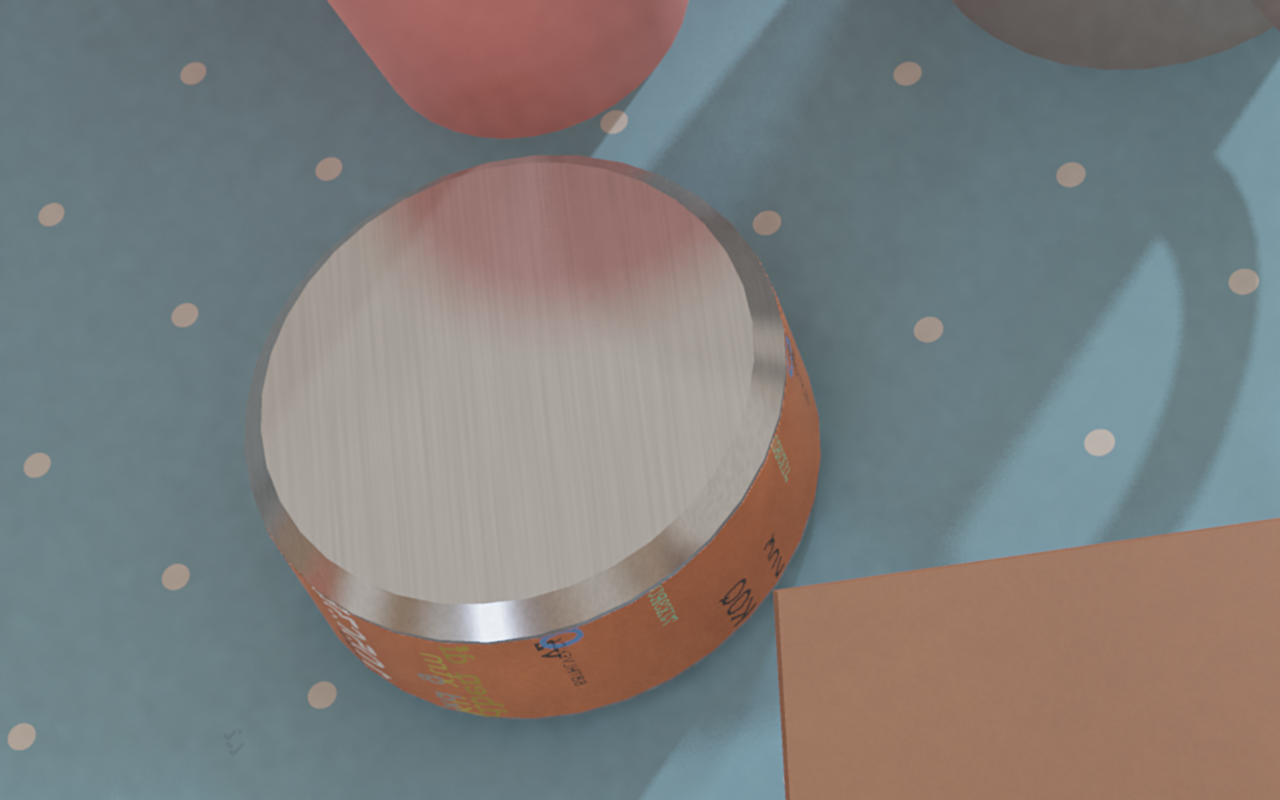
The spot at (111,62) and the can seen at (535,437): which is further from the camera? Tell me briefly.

The spot at (111,62) is deeper.

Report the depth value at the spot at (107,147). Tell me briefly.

That's 0.671 m.

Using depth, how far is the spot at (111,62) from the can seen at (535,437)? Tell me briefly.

Roughly 0.143 m in a straight line.

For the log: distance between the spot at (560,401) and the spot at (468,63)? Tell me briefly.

The distance is about 0.074 m.

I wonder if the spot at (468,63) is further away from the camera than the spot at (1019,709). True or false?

true

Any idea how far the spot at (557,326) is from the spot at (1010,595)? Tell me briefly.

That's roughly 0.092 m.

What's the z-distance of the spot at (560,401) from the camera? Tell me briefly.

Looks like 0.581 m.

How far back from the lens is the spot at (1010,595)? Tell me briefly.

That's 0.532 m.

